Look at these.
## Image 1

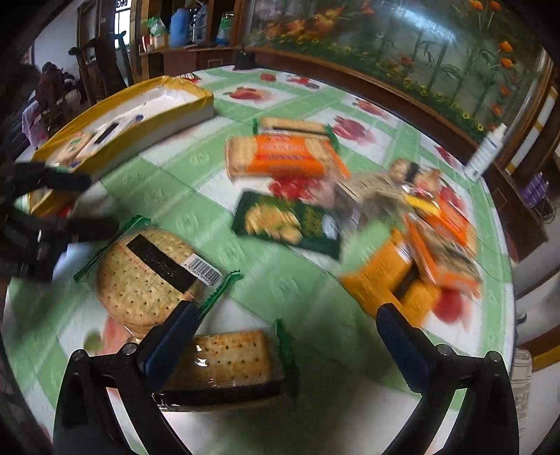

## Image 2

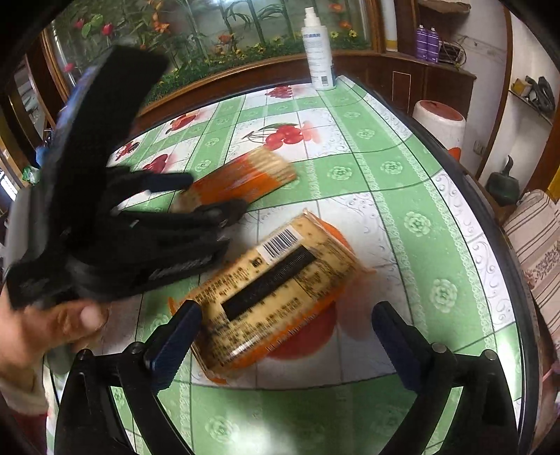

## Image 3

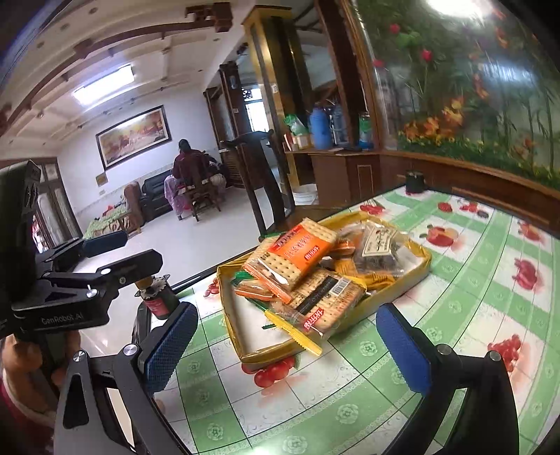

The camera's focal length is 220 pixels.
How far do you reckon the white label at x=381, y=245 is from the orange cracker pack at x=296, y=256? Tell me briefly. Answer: approx 10.6 cm
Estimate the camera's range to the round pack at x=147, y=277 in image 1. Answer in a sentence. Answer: It's roughly 11.6 cm from the lens.
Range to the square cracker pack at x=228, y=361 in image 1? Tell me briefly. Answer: Looks like 9.8 cm.
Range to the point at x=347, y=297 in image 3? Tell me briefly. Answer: Around 21.2 cm.
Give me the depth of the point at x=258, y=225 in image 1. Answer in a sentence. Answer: It's 16.4 cm away.
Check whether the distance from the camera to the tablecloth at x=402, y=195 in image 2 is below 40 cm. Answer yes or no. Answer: Yes.
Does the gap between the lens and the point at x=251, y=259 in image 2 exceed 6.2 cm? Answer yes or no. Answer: Yes.
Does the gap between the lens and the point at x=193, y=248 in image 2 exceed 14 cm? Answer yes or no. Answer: No.
